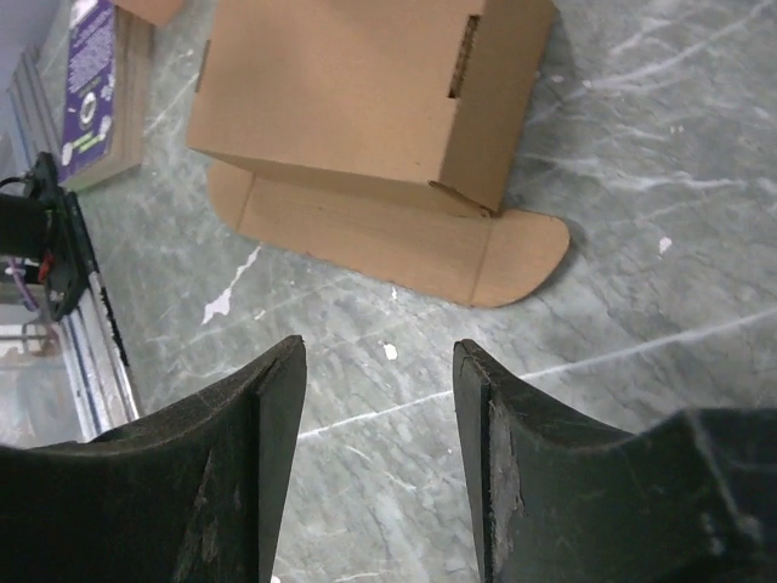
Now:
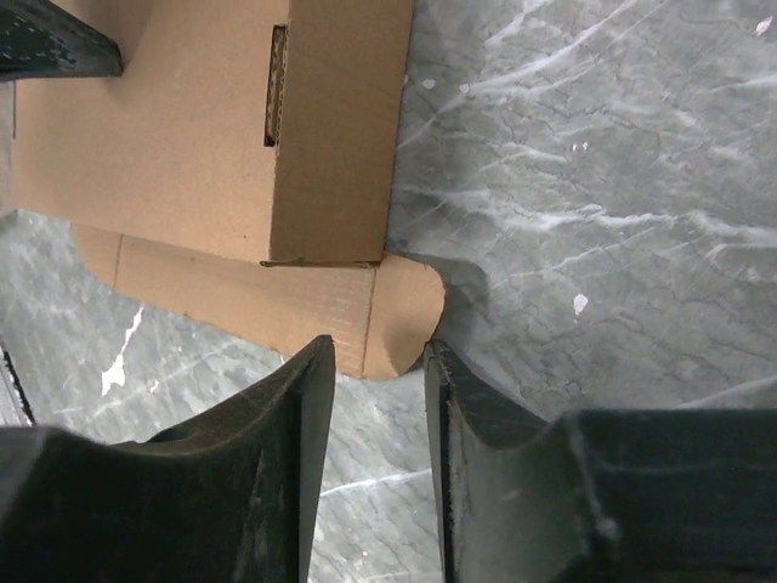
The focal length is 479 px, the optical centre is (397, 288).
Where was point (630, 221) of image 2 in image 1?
[711, 184]
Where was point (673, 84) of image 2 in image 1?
[754, 88]
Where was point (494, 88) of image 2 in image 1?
[612, 84]
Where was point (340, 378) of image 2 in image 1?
[448, 305]
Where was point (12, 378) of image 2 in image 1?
[106, 310]
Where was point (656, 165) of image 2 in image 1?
[735, 145]
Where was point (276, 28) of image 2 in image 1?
[470, 16]
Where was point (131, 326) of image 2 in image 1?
[245, 263]
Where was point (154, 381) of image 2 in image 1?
[261, 310]
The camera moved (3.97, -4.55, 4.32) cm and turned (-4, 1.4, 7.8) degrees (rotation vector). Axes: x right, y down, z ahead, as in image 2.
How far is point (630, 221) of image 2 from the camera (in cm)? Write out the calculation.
In image 1: (711, 184)
Lens distortion: small
Without the rotation = (711, 184) rotated by (4, -1.4, -7.8) degrees = (682, 109)
Shift in y = 109 - 221 = -112 px
Pixels from centre = 109 - 288 = -179 px
Depth = (focal length * move down - pixels from centre * move ahead) / shift = (479 * (-4.55) - (-179) * 4.32) / (-112) = (-2179.45 - (-773.28)) / (-112) = -1406.17 / (-112) = 12.6 cm
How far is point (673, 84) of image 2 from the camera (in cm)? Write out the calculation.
In image 1: (754, 88)
Lens distortion: small
Without the rotation = (754, 88) rotated by (4, -1.4, -7.8) degrees = (715, 4)
Shift in y = 4 - 84 = -80 px
Pixels from centre = 4 - 288 = -284 px
Depth = (focal length * move down - pixels from centre * move ahead) / shift = (479 * (-4.55) - (-284) * 4.32) / (-80) = (-2179.45 - (-1226.88)) / (-80) = -952.57 / (-80) = 11.9 cm
